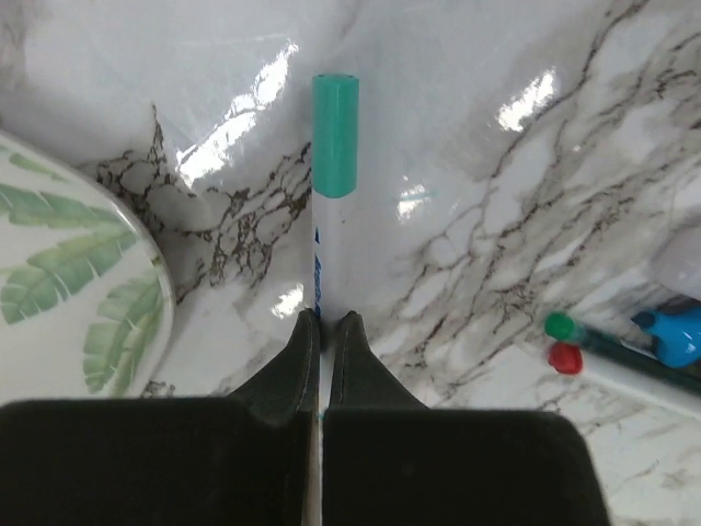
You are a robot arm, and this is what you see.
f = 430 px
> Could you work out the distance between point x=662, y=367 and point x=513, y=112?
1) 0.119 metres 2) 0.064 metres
1) 0.119 metres
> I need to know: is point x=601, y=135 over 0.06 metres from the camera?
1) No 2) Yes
2) Yes
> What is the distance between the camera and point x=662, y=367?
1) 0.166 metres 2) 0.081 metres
1) 0.166 metres
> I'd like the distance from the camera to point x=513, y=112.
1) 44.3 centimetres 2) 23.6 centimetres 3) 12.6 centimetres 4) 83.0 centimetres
3) 12.6 centimetres
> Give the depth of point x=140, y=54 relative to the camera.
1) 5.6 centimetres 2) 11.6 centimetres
2) 11.6 centimetres
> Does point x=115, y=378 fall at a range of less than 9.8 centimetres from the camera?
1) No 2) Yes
1) No
